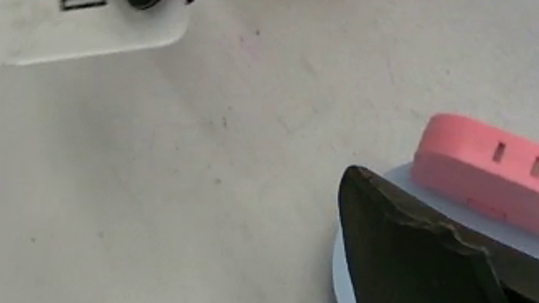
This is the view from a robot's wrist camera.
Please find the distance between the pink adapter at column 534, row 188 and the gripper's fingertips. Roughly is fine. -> Approx. 6 in.
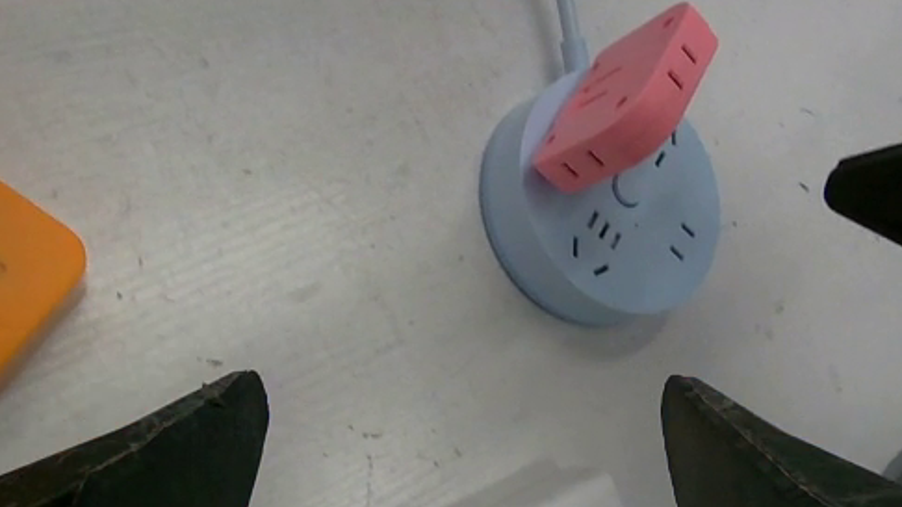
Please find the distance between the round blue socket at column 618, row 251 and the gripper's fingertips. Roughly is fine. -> Approx. 6 in.
